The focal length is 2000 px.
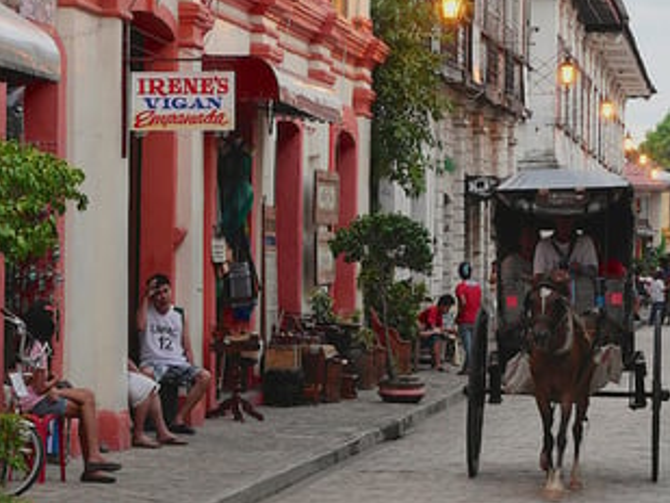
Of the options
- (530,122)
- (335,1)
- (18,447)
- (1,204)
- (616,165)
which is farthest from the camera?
(616,165)

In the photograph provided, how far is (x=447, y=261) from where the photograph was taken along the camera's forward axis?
3710 centimetres

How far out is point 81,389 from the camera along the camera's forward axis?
15.3 m

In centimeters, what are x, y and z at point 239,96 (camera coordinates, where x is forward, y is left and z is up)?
(1940, 92, 150)

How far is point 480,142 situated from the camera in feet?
129

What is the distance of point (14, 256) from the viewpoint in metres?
10.5

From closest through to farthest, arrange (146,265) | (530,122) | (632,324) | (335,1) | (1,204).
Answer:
(1,204), (632,324), (146,265), (335,1), (530,122)

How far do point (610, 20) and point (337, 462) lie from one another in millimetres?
41761

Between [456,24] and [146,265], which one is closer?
[146,265]

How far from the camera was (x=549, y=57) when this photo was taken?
161 ft

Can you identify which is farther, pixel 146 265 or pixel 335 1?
pixel 335 1

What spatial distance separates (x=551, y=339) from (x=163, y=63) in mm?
5647

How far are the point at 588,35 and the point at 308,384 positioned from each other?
124 feet

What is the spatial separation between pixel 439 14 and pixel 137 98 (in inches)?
548

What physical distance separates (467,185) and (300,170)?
11.7 meters

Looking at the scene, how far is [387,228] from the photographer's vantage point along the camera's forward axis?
23223mm

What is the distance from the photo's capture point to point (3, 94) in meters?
14.6

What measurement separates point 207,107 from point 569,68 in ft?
91.6

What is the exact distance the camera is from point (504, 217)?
16320 mm

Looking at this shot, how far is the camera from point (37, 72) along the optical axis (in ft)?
41.7

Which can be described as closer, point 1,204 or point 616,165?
point 1,204

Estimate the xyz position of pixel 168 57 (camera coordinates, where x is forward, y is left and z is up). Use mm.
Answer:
(18381, 1531, 1779)

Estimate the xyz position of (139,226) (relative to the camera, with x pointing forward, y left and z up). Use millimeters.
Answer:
(19104, 1861, 238)
